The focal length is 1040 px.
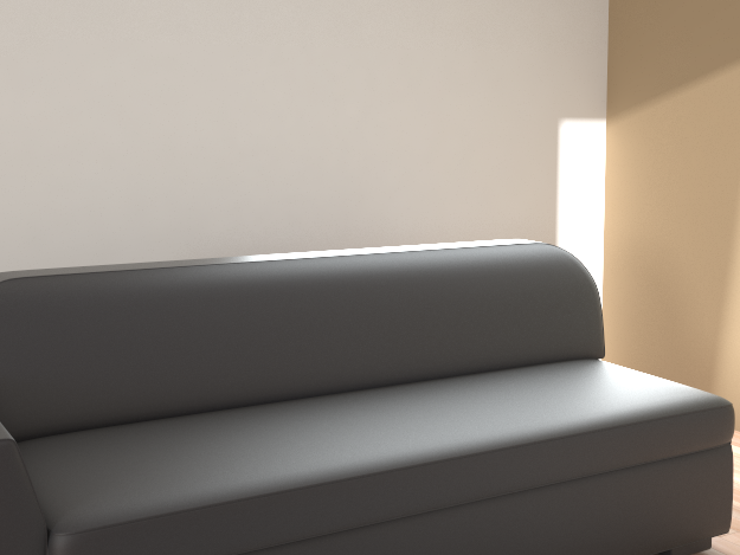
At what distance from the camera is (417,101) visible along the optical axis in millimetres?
4324

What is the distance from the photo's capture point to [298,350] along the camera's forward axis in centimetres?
302

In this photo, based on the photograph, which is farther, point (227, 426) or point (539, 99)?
point (539, 99)

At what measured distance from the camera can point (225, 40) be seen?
3856 mm

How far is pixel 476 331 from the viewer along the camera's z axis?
3336 millimetres

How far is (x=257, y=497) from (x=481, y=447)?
0.61 meters

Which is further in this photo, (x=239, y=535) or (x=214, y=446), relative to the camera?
(x=214, y=446)

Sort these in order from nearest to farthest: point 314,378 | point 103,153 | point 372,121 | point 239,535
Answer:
1. point 239,535
2. point 314,378
3. point 103,153
4. point 372,121

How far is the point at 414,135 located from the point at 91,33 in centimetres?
141

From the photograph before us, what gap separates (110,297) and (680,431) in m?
1.62

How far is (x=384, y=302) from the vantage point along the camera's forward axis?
3218 millimetres

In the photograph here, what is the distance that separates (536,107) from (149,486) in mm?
2910

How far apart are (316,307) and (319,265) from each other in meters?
0.16

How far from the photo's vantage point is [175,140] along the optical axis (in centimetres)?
381

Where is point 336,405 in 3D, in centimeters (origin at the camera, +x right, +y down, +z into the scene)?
(-9, 35, 294)

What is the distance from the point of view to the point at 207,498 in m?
2.28

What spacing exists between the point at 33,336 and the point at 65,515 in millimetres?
662

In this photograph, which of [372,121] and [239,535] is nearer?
[239,535]

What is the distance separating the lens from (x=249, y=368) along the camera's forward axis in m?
2.93

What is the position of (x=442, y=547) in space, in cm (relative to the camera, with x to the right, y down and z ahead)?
(18, 65, 263)

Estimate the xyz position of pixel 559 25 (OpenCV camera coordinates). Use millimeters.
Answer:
(865, -1148, 4654)

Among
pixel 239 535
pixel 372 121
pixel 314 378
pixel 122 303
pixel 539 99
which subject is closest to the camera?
pixel 239 535

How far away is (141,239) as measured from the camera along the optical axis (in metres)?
3.81
